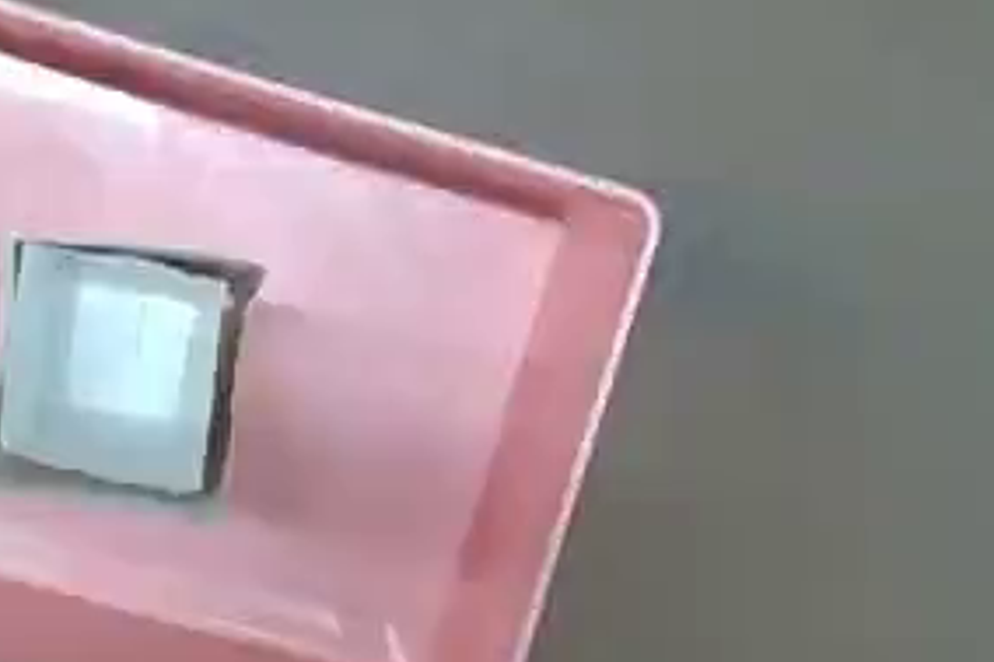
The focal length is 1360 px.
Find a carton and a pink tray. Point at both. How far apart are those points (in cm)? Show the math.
Carton: pixel (120, 366), depth: about 43.6 cm
Pink tray: pixel (481, 411), depth: about 58.7 cm
Offset across the image: about 13.7 cm
Depth offset = 58.7 - 43.6 = 15.1 cm
Total distance = sqrt(offset across the image^2 + depth offset^2) = sqrt(13.7^2 + 15.1^2) = 20.4 cm
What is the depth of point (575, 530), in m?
0.596
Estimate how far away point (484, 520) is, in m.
0.576
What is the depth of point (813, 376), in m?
0.594
